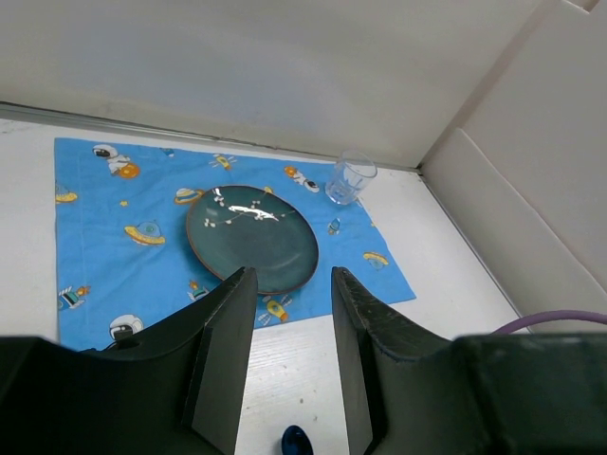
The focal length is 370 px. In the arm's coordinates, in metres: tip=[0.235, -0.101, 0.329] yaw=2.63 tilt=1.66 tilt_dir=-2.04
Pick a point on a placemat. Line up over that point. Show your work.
Placemat: pixel (129, 270)
Spot straight below the gripper: below the picture
Gap right in the picture: about -0.096 m
Gap up in the picture: about 0.206 m
Picture right, in the arm's axes = (cos(yaw), sin(yaw)) = (cos(2.63), sin(2.63)) = (-0.872, 0.490)
Picture up, in the arm's axes = (-sin(yaw), cos(yaw)) = (-0.490, -0.872)
Move = gap right * picture right + gap up * picture up = -0.096 * (-0.872, 0.490) + 0.206 * (-0.490, -0.872) = (-0.017, -0.227) m
Target = tip + move = (0.235, -0.101) + (-0.017, -0.227) = (0.218, -0.328) m
Distance to move = sqrt((-0.017)^2 + (-0.227)^2) = 0.228 m
Lined up before moving (within 0.02 m)? 0.228 >= 0.02, so no
